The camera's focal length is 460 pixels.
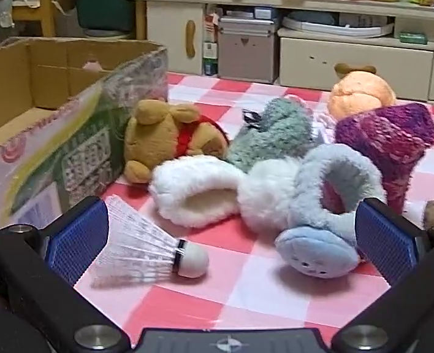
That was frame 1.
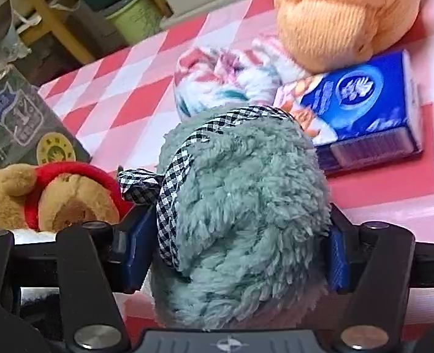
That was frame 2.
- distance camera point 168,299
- 0.13 metres
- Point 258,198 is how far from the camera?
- 0.12 metres
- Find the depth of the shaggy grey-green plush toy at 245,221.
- 0.12 metres
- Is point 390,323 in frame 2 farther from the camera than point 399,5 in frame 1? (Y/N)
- N
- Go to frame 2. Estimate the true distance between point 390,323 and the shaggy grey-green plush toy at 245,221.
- 0.06 metres
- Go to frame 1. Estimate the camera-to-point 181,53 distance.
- 1.34 metres
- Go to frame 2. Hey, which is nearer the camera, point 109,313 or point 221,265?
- point 109,313
